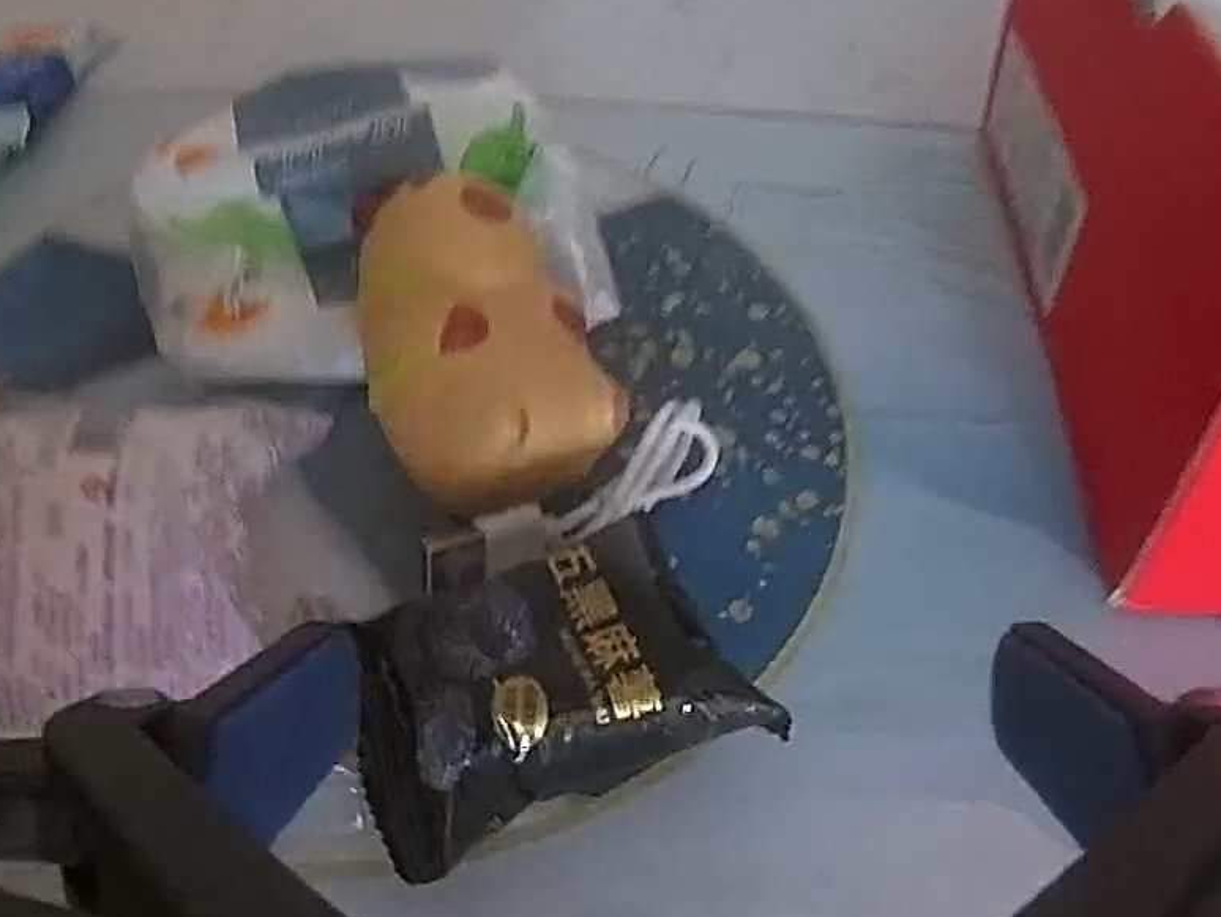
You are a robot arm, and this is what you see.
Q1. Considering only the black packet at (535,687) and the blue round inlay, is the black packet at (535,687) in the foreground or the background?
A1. The foreground.

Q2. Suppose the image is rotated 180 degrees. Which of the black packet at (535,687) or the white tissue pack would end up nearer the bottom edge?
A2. The white tissue pack.

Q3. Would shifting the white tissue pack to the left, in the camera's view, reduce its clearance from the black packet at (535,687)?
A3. No.

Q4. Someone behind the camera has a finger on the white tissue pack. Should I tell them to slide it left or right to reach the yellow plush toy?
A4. Right.

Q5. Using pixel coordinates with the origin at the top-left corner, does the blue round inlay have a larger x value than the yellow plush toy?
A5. Yes.

